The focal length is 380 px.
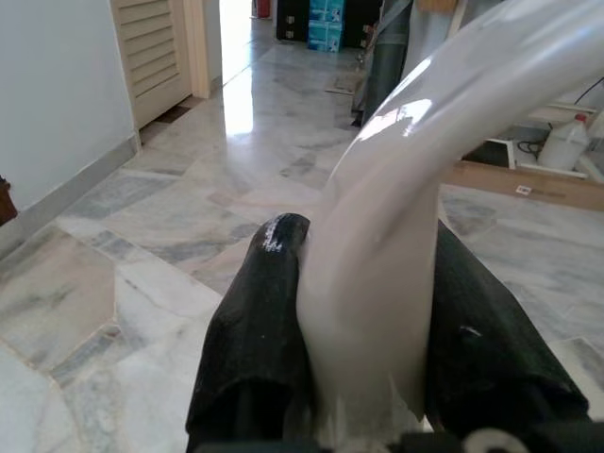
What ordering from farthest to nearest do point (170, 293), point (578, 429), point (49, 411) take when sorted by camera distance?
1. point (170, 293)
2. point (49, 411)
3. point (578, 429)

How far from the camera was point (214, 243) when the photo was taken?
1.131 meters

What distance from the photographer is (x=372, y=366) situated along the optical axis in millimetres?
60

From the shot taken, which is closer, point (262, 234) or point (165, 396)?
point (262, 234)

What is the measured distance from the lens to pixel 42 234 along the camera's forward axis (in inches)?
43.57

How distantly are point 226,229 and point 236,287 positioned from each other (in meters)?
1.138

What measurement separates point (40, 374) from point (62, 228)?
0.488 metres

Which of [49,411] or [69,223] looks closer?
[49,411]

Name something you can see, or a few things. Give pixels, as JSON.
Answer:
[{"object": "dustpan handle", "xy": [378, 244]}]

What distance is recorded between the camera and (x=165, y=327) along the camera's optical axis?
88.7 centimetres

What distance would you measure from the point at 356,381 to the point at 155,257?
3.578 ft

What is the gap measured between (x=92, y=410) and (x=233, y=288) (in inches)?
33.43

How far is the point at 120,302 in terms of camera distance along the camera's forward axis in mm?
932

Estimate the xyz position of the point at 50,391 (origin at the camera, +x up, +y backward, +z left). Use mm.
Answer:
(-339, -757, 500)

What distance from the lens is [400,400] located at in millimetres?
63

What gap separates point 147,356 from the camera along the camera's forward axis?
0.826 metres

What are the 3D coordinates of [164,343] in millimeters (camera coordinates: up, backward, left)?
(-275, -855, 308)

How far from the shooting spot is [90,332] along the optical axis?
86.1 cm
